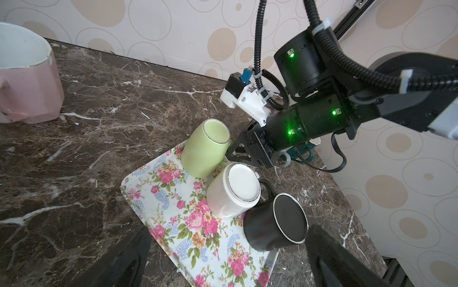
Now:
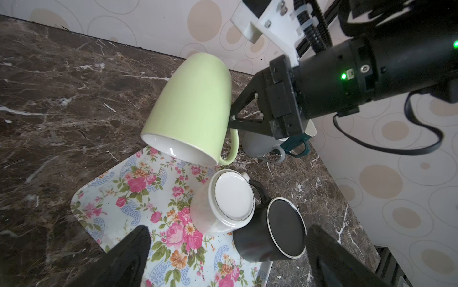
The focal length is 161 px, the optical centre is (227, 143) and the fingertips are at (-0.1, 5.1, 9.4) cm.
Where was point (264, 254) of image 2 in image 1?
[270, 242]
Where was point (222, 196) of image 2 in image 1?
[234, 181]
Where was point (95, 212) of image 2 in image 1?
[136, 196]
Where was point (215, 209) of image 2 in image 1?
[228, 191]
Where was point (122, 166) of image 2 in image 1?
[156, 162]
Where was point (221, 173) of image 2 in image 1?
[233, 165]
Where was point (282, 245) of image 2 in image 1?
[285, 231]
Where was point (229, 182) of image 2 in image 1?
[239, 171]
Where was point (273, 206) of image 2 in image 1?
[279, 199]
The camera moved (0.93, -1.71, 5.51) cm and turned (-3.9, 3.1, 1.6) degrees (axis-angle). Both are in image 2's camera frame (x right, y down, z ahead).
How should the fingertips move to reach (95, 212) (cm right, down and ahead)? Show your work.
Same point in image 1: (136, 196)
Lens distortion: small
Corrected for the turn = (136, 196) rotated by (3.9, -3.1, -1.6) degrees = (128, 188)
Disparity in x = 128 − 95 = 33 px
Pixels from centre = 128 − 227 = -99 px
Depth = (focal length × move right − pixels from centre × move ahead) ÷ disparity = (161 × 0.93 − (-99) × 5.51) ÷ 33 = (149.73 − (-545.49)) ÷ 33 = 695.22 ÷ 33 = 21.1 cm
Right of the camera ≈ -17.3 cm
Down from the camera ≈ 8.5 cm
Offset = (right, down, depth) − fingertips = (-17.3, 8.5, 21.1) − (-0.1, 5.1, 9.4) = (-17.2, 3.4, 11.7) cm
Between the fingers? no
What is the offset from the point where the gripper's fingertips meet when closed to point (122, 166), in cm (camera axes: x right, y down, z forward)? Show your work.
Same point in image 1: (156, 162)
Lens distortion: small
Corrected for the turn = (156, 162) rotated by (3.9, -3.1, -1.6) degrees = (146, 153)
Disparity in x = 146 − 122 = 24 px
Pixels from centre = 146 − 227 = -81 px
Depth = (focal length × move right − pixels from centre × move ahead) ÷ disparity = (161 × 0.93 − (-81) × 5.51) ÷ 24 = (149.73 − (-446.31)) ÷ 24 = 596.04 ÷ 24 = 24.8 cm
Right of the camera ≈ -16.1 cm
Down from the camera ≈ 3.3 cm
Offset = (right, down, depth) − fingertips = (-16.1, 3.3, 24.8) − (-0.1, 5.1, 9.4) = (-16.0, -1.8, 15.4) cm
Between the fingers? no
